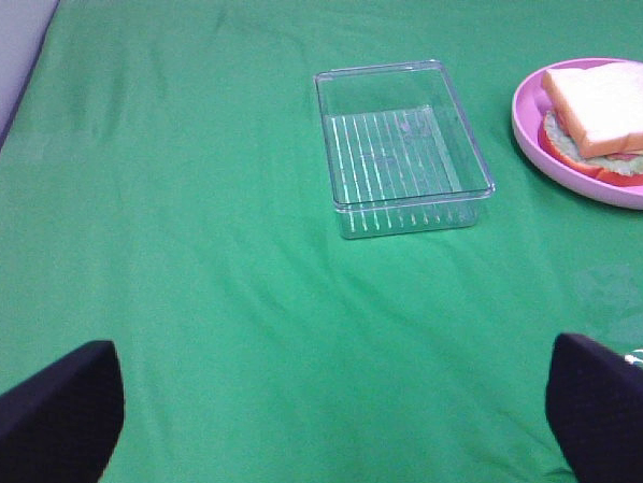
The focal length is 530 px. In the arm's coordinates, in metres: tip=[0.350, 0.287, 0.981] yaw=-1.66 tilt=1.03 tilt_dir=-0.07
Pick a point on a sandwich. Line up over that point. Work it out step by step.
Sandwich: pixel (612, 126)
Spot straight below the gripper: below the image
Gap right in the image ~ 0.243 m
Gap up in the image ~ 0.315 m
Image right, in the arm's axes = (cos(yaw), sin(yaw)) = (cos(-1.66), sin(-1.66)) = (-0.089, -0.996)
Image up, in the arm's axes = (-sin(yaw), cos(yaw)) = (0.996, -0.089)
Move = gap right * image right + gap up * image up = 0.243 * (-0.089, -0.996) + 0.315 * (0.996, -0.089) = (0.292, -0.270) m
Target = tip + move = (0.350, 0.287) + (0.292, -0.270) = (0.642, 0.017) m
Length of the move = sqrt(0.292**2 + (-0.270)**2) = 0.398 m
Lined up before moving (within 0.02 m)? 0.398 >= 0.02, so no
